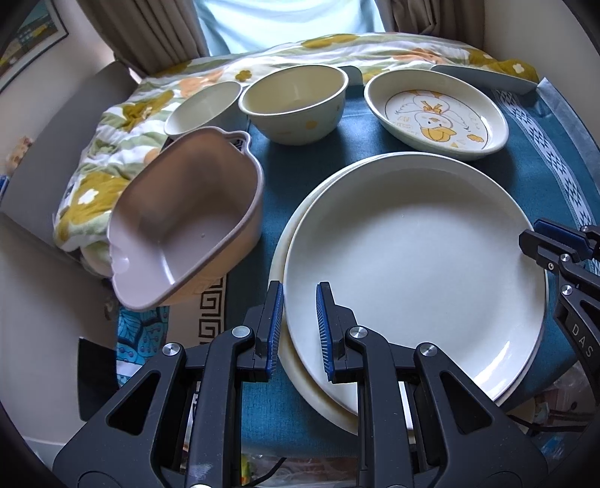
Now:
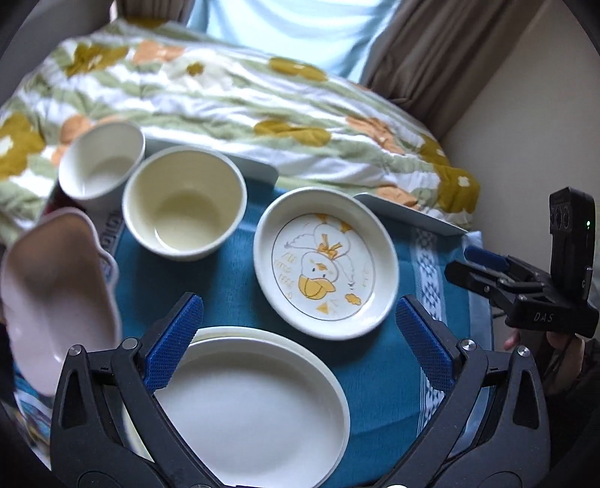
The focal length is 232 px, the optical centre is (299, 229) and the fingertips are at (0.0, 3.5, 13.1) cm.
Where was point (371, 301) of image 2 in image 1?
[491, 137]
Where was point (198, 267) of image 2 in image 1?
[325, 145]
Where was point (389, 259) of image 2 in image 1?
[486, 104]
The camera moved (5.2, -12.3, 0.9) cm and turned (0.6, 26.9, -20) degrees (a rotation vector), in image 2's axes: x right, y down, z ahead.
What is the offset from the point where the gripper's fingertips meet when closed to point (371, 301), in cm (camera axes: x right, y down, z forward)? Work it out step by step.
Same point in image 1: (491, 137)
Lens distortion: too large to triangulate
Estimated depth ≈ 25.5 cm
Right of the camera ≈ 8.5 cm
Down from the camera ≈ 8.4 cm
From the fingertips = (right, down, depth) - fingertips = (8.5, 8.4, 25.5) - (0.0, 3.5, 13.1) = (8.5, 4.9, 12.4) cm
Is that point where the fingertips would close? no
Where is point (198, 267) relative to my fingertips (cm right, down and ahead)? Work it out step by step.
Same point in image 1: (325, 145)
Lens distortion: small
Corrected for the turn = (325, 145) rotated by (-0.6, -26.9, 20) degrees = (244, 140)
Shift in y = 140 - 267 = -127 px
Pixels from centre = 140 - 229 = -89 px
Depth = (focal length × move down - pixels from centre × move ahead) / shift = (232 × (-12.3) - (-89) × 0.9) / (-127) = (-2853.6 - (-80.1)) / (-127) = -2773.5 / (-127) = 21.8 cm
Right of the camera ≈ -10.2 cm
Down from the camera ≈ 3.8 cm
From the fingertips = (right, down, depth) - fingertips = (-10.2, 3.8, 21.8) - (0.0, 3.5, 13.1) = (-10.2, 0.3, 8.7) cm
Is that point where the fingertips would close? no
